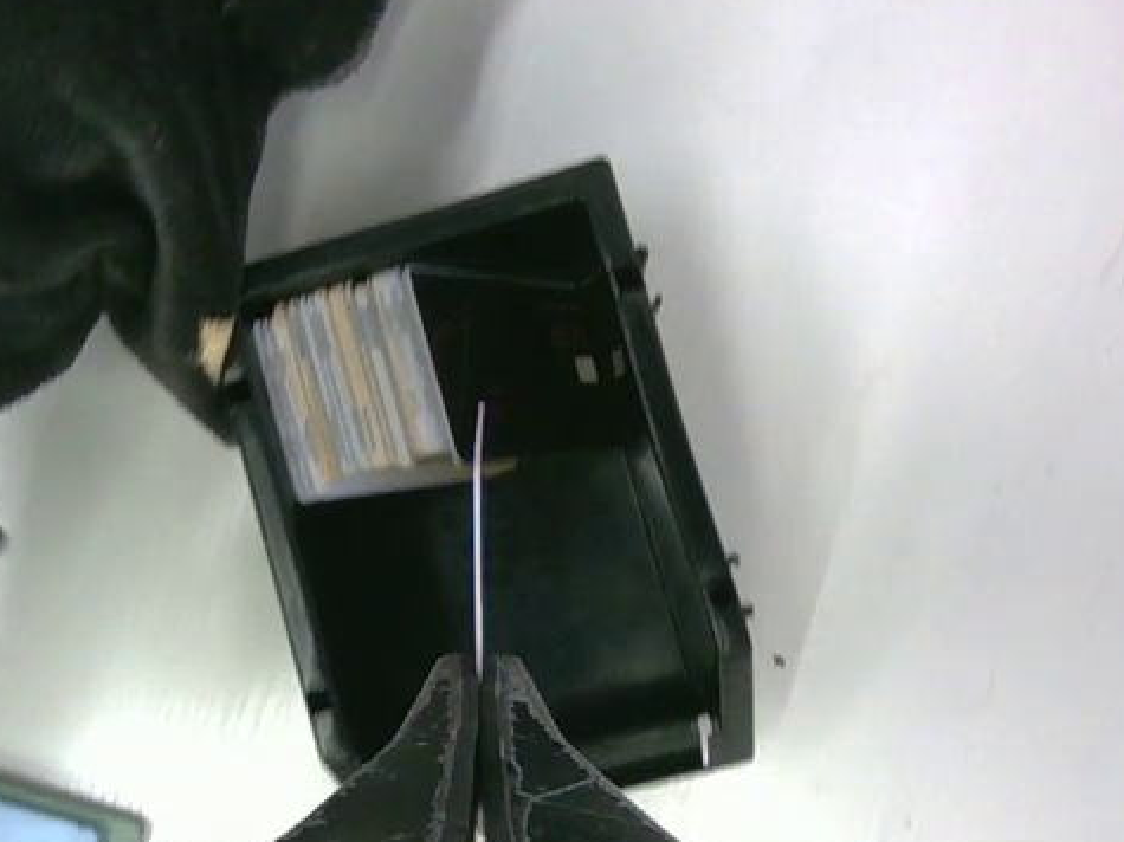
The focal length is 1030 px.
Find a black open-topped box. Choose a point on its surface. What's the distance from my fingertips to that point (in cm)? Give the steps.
Where the fingertips would meet: at (478, 675), depth ≈ 15.0 cm
Black open-topped box: at (616, 613), depth ≈ 35.3 cm
Forward = object depth − fingertip depth = 35.3 − 15.0 = 20.3 cm
Right of the fingertips ≈ 4.5 cm
Down from the fingertips ≈ 0.2 cm
Straight-line distance = √(forward² + right² + down²) = √(20.3² + 4.5² + 0.2²) = 20.8 cm
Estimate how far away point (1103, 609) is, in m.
0.345
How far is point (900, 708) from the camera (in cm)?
34.8
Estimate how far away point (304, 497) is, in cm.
29.2
